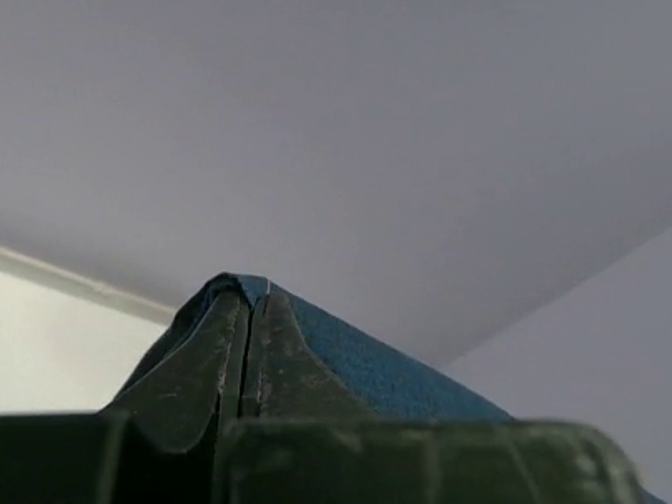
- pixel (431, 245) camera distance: 81 centimeters
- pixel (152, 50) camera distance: 52 centimeters
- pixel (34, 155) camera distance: 57 centimeters
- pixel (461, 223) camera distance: 79 centimeters
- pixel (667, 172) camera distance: 80 centimeters
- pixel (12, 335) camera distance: 60 centimeters
